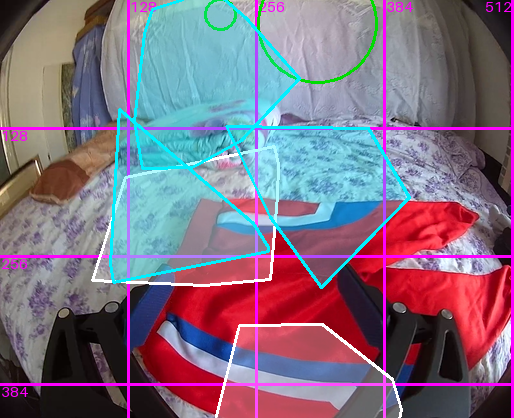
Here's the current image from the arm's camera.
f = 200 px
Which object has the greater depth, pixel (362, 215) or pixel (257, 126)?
pixel (257, 126)
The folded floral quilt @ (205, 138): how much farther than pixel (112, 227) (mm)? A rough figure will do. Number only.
153
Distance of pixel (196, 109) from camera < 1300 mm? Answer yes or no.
Yes.
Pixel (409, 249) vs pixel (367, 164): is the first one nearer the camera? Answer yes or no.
Yes.
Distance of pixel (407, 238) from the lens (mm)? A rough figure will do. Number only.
245
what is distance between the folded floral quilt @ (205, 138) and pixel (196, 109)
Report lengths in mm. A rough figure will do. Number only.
266
